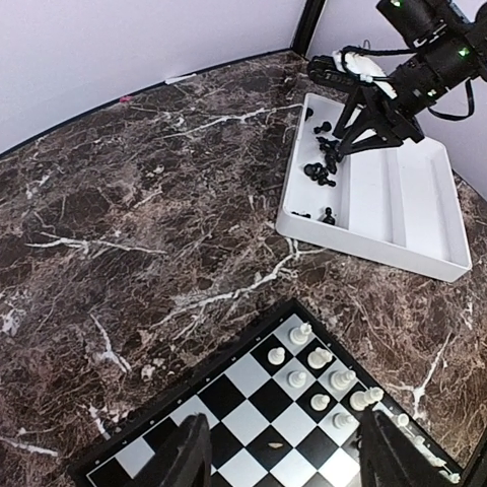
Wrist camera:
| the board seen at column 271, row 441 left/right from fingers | Left by 0.9 cm |
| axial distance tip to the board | 11.9 cm |
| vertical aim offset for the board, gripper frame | Down by 18.5 cm |
